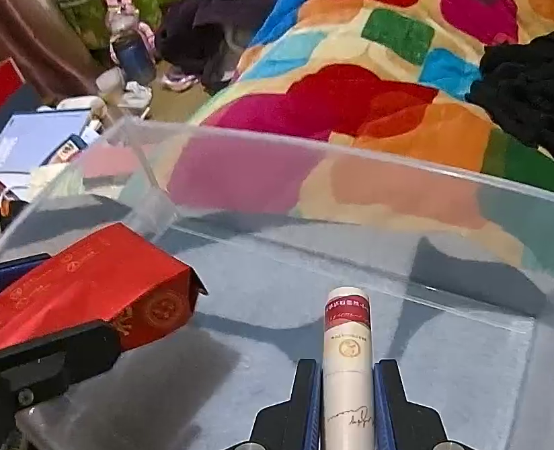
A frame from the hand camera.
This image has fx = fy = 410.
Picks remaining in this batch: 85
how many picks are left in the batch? 85 picks
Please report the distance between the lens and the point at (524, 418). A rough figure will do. 129 millimeters
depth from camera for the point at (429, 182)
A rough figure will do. 159 millimeters
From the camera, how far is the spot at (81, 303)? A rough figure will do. 132 millimeters
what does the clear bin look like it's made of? Transparent plastic
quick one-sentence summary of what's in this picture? A gripper's two dark jaws are on either side of a pale cylindrical tube above a see-through container, with a red box at the left and bright multicolored fabric in the background.
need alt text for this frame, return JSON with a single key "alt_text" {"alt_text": "Gripper jaws around a cream tube with a red band, over a clear bin with a colorful patterned fabric behind it"}
